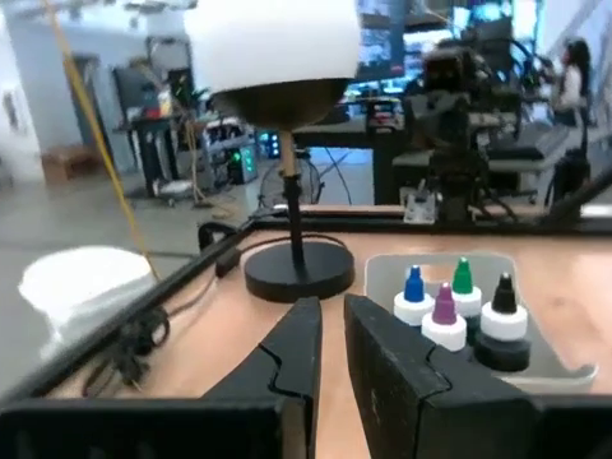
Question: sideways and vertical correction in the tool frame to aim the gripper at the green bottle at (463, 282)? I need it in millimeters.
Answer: Right by 115 mm and down by 80 mm

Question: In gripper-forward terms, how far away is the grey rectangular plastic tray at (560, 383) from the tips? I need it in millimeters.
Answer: About 95 mm

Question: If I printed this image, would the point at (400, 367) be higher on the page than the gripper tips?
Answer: No

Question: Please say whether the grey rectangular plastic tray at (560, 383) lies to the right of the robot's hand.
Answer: Yes

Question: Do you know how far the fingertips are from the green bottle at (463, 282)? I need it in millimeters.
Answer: About 222 mm

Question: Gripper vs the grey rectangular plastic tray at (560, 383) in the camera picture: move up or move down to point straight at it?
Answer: Down

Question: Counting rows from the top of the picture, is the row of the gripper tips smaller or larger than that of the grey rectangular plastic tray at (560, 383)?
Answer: Smaller

